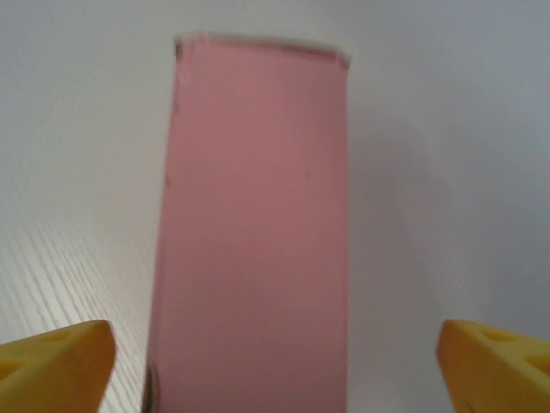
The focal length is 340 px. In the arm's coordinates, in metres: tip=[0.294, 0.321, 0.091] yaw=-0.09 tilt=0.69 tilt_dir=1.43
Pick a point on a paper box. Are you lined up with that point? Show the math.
Paper box: at (258, 215)
Where the gripper would land if lowered vertically: (279, 333)
Error right in the picture ~ -0.006 m
Error up in the picture ~ 0.030 m
Picture right, in the arm's axes = (cos(yaw), sin(yaw)) = (cos(-0.09), sin(-0.09)) = (0.996, -0.090)
Picture up, in the arm's axes = (-sin(yaw), cos(yaw)) = (0.090, 0.996)
Move = error right * picture right + error up * picture up = -0.006 * (0.996, -0.090) + 0.030 * (0.090, 0.996) = (-0.003, 0.030) m
New position = tip + move = (0.294, 0.321) + (-0.003, 0.030) = (0.291, 0.351) m
Length of the move = sqrt((-0.003)**2 + 0.030**2) = 0.030 m
Lined up (within 0.02 m)? 0.030 >= 0.02, so no
